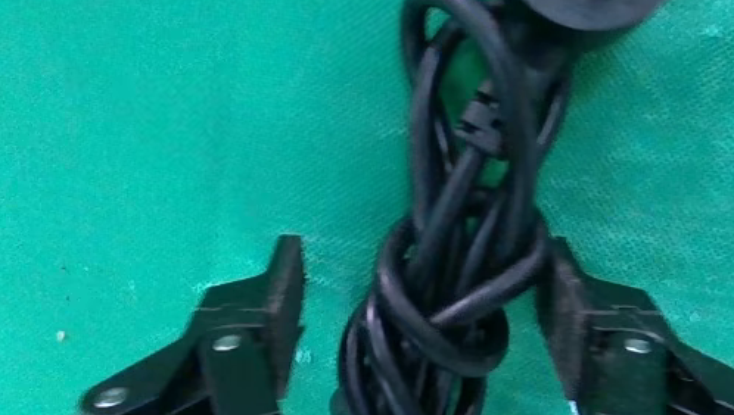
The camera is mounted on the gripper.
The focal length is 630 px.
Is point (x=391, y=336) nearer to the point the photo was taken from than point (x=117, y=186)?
yes
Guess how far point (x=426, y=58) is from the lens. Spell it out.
one hundred forty-four millimetres
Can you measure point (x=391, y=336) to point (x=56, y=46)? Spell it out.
one hundred sixteen millimetres
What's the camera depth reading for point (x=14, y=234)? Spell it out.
one hundred eighty-two millimetres
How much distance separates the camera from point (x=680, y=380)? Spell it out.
one hundred thirteen millimetres
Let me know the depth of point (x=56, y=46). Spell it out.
one hundred seventy-one millimetres
